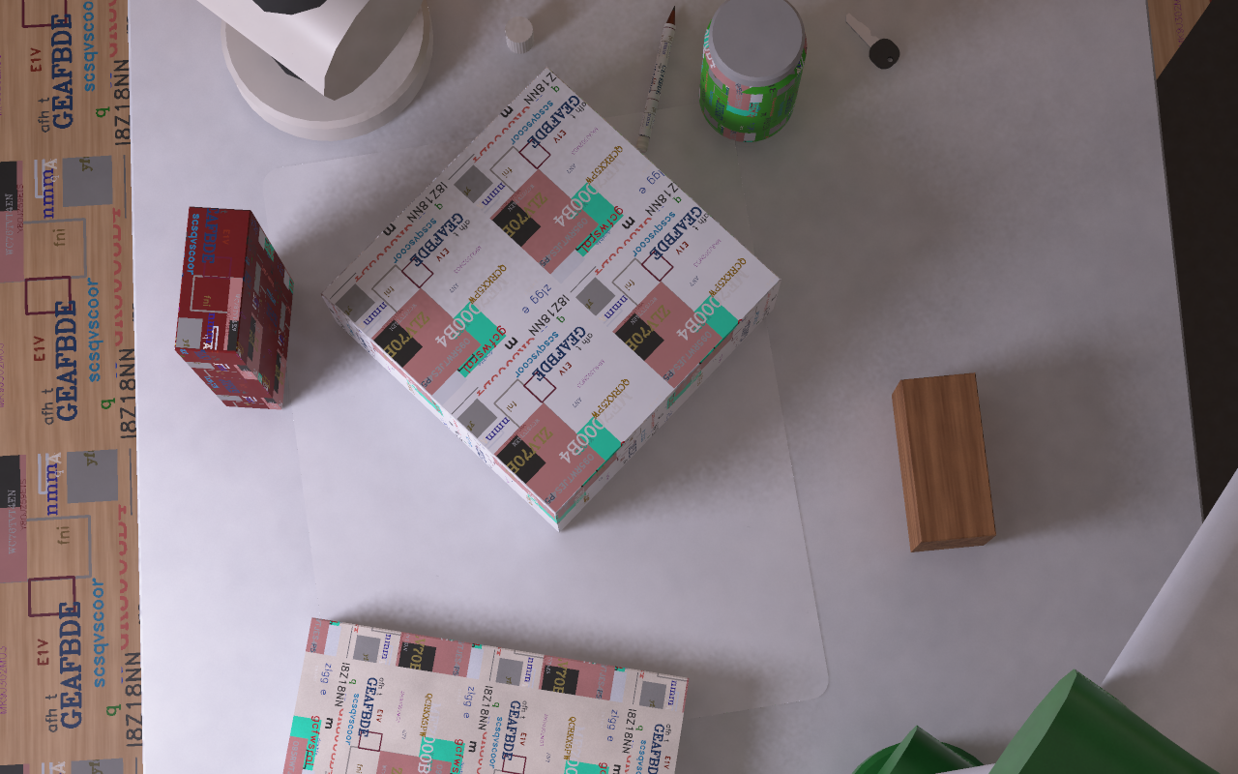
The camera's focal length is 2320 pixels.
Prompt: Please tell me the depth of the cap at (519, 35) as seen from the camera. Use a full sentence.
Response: From where the picture was taken, the cap at (519, 35) is about 1.56 meters away.

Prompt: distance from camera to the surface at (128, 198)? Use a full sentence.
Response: The distance between the lens and the surface at (128, 198) is 2.33 meters.

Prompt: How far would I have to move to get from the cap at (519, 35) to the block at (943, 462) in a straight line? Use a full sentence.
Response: The cap at (519, 35) and the block at (943, 462) sit about 0.40 meters from each other.

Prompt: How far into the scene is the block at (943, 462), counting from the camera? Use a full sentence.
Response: The distance between the lens and the block at (943, 462) is 1.47 meters.

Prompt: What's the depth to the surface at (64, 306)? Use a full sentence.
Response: The surface at (64, 306) has a depth from the camera of 2.31 meters.

